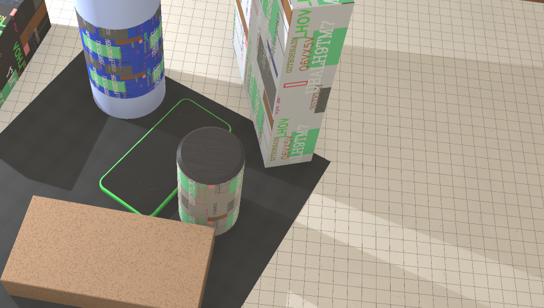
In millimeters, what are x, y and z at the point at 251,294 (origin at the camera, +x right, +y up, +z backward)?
(-22, -147, -711)

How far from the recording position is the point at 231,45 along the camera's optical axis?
0.891 meters

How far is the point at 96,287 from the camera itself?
2.156 ft

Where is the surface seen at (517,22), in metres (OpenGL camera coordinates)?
(0.347, 0.186, -0.964)

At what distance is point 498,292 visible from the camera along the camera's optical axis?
0.739 m

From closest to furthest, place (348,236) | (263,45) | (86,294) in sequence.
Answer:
(86,294), (263,45), (348,236)

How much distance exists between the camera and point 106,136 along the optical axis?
0.796m

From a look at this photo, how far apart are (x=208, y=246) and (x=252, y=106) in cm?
20.0

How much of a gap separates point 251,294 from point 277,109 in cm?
19.4

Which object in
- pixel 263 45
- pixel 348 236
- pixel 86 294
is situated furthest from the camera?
pixel 348 236

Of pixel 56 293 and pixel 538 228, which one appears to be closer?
pixel 56 293

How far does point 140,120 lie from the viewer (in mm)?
813

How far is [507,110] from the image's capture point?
87.6cm

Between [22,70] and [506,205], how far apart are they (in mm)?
603

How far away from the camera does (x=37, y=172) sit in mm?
762

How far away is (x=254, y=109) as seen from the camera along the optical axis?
2.648ft

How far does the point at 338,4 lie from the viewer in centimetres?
58.4

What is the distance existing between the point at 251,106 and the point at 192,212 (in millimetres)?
182

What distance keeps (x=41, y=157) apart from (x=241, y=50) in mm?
267

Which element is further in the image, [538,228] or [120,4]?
[538,228]

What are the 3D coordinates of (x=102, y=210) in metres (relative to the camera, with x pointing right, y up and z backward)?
(-0.175, -0.058, -0.701)

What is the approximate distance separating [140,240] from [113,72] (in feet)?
0.614
